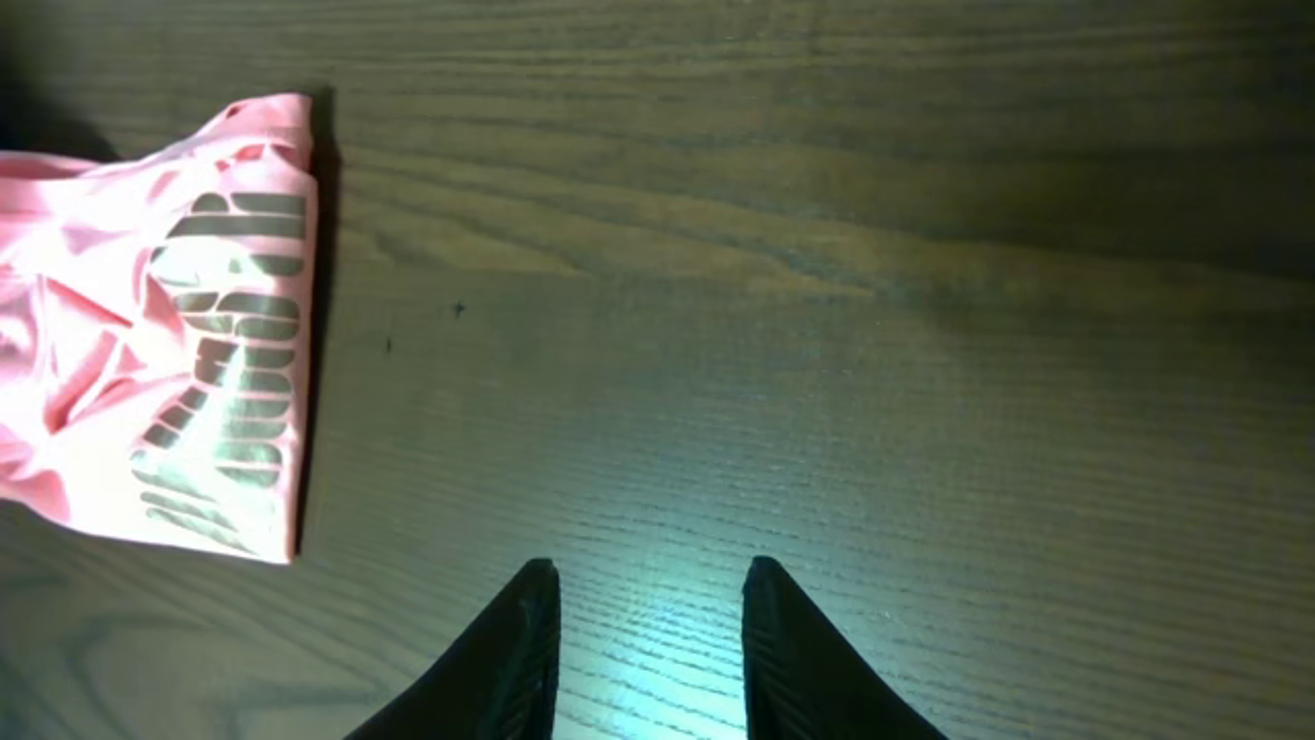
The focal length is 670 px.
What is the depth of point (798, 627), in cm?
7.2
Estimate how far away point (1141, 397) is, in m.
0.19
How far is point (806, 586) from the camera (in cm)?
22.2
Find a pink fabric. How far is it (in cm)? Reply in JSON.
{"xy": [157, 247], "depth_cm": 30.6}
